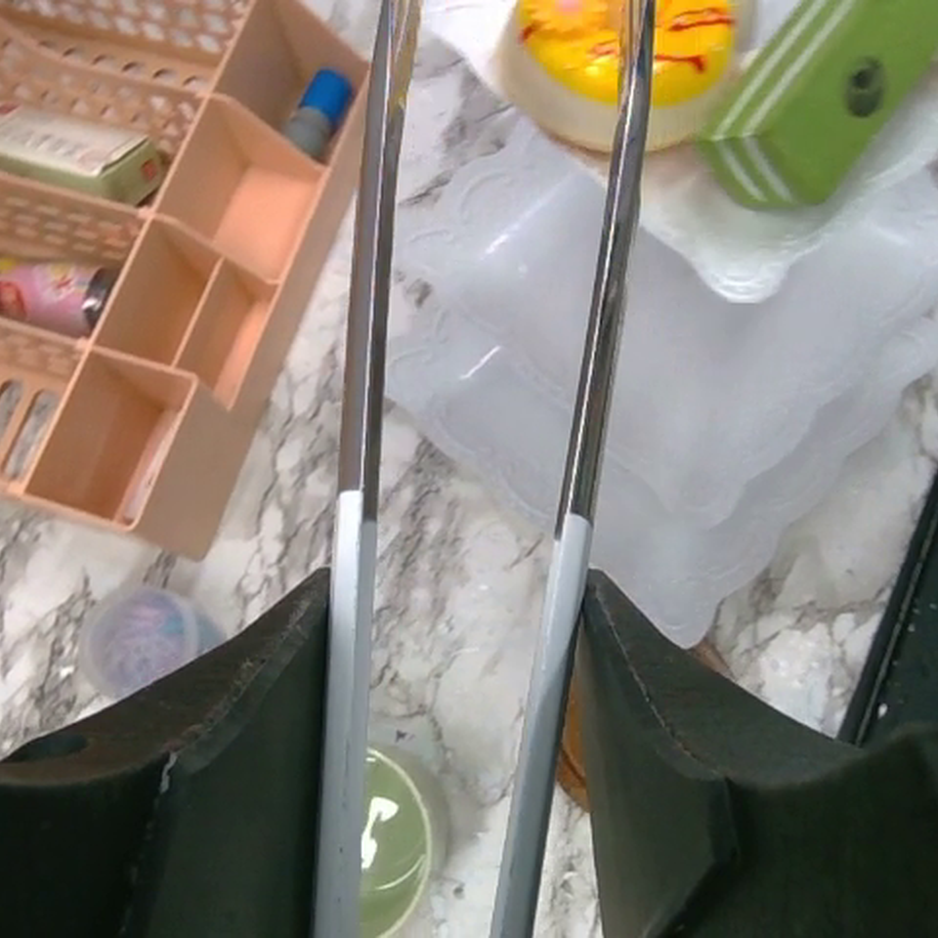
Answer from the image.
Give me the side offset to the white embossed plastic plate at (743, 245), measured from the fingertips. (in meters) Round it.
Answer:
0.08 m right
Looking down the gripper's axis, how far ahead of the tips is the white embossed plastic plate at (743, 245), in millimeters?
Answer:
118 mm
